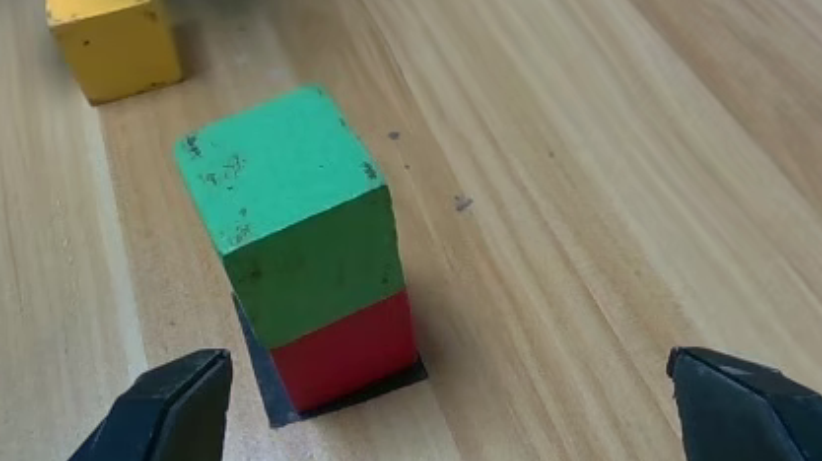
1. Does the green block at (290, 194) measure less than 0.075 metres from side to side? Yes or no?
Yes
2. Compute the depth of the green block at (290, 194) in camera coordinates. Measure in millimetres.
About 168 millimetres.
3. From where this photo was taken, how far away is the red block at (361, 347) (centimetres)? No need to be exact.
21 centimetres from the camera.
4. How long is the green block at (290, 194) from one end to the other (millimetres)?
Maybe 54 millimetres.
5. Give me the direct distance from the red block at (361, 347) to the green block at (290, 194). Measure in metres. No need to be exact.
Estimated: 0.06 metres.
